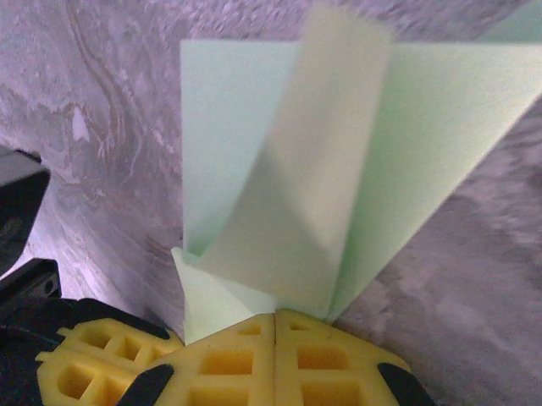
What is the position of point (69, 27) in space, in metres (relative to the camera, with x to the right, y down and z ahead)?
(-0.099, -0.086, 0.159)

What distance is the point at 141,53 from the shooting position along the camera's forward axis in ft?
0.40

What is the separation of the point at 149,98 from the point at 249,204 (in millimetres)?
63

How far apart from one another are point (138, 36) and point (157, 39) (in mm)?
13

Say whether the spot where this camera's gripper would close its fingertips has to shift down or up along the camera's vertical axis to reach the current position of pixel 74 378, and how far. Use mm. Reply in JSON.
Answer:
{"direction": "down", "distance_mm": 22}

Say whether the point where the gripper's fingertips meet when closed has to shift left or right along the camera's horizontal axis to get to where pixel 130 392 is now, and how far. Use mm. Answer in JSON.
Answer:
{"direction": "left", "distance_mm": 25}

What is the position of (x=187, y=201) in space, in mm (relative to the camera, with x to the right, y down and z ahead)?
(-30, -1, 117)

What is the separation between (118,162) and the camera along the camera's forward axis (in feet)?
0.48

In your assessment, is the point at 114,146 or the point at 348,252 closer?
the point at 348,252

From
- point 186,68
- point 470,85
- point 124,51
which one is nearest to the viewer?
point 470,85

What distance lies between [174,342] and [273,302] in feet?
0.21

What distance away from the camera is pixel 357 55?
0.06 metres

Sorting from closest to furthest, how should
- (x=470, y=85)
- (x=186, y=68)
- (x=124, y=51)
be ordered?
(x=470, y=85) → (x=186, y=68) → (x=124, y=51)

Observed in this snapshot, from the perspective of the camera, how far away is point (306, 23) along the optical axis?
0.07 meters

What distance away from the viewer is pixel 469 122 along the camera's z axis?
5.5cm

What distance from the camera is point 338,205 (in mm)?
70

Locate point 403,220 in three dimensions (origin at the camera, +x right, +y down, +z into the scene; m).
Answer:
(0.026, 0.003, 0.065)

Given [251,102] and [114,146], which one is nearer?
[251,102]

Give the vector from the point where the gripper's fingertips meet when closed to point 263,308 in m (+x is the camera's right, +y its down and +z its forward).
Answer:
(-0.004, -0.005, 0.004)

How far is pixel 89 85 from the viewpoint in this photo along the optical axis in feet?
0.51

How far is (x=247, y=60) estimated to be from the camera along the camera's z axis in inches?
3.40

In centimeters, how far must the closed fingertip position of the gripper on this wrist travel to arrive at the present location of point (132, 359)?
6.9

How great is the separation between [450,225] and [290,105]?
0.04 metres

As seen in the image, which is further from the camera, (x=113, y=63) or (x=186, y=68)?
(x=113, y=63)

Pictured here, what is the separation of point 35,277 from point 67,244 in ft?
0.26

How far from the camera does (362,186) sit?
6.7 cm

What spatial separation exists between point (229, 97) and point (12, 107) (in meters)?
0.25
